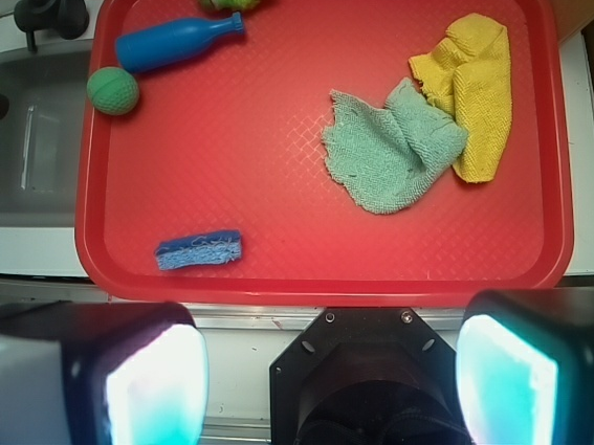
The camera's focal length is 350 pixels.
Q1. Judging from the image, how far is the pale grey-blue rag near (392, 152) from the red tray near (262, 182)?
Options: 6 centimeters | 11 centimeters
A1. 11 centimeters

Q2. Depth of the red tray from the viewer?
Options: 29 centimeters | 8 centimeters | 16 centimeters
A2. 29 centimeters

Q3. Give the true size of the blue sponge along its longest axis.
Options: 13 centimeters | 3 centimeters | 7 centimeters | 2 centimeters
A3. 7 centimeters

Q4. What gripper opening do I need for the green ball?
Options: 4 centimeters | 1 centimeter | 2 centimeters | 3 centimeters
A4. 4 centimeters

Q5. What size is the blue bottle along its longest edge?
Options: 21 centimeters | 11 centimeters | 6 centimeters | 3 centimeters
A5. 11 centimeters

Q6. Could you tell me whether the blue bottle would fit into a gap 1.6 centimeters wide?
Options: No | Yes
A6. No

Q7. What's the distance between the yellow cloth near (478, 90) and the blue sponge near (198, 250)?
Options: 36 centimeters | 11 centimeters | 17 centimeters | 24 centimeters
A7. 24 centimeters

